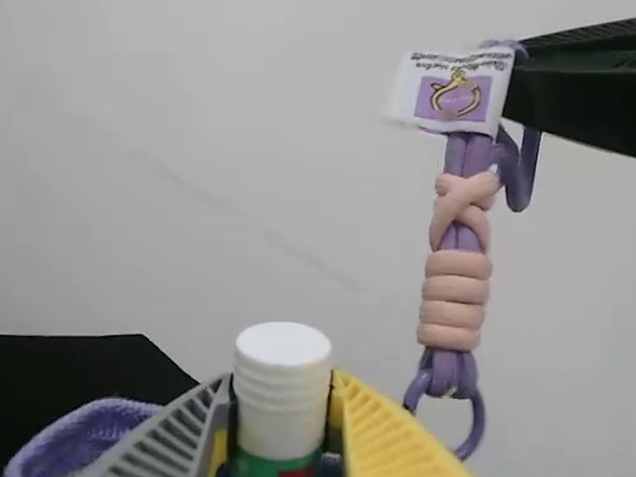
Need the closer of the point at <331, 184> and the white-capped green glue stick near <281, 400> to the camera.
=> white-capped green glue stick near <281, 400>
